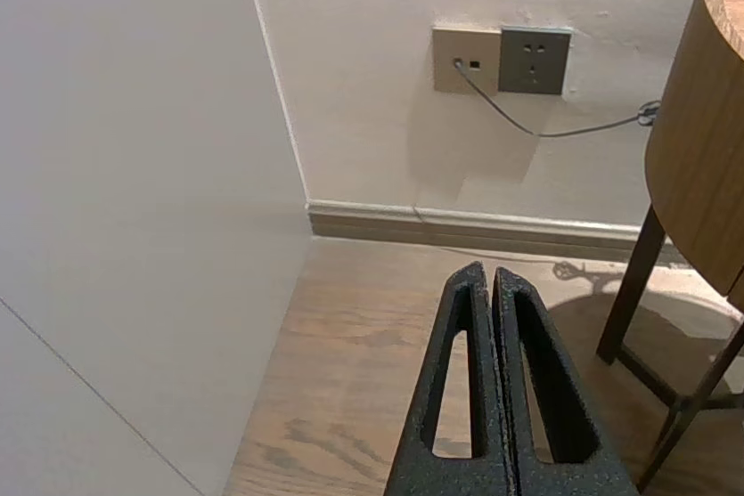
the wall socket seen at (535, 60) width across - 9 cm
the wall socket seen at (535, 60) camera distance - 76 cm
